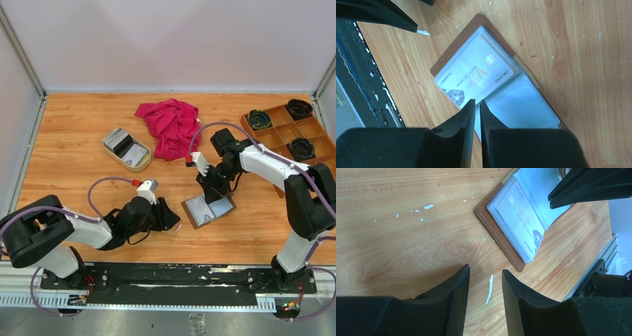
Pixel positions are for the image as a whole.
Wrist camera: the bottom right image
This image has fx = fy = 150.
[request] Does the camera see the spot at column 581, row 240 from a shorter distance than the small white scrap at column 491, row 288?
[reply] no
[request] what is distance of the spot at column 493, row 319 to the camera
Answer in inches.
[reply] 6.9 in
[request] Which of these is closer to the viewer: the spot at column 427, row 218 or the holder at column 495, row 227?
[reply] the spot at column 427, row 218
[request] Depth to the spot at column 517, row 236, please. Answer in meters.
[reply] 0.182 m
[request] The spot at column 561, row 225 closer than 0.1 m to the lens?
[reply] no
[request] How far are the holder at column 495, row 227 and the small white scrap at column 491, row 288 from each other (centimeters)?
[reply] 7.0 cm
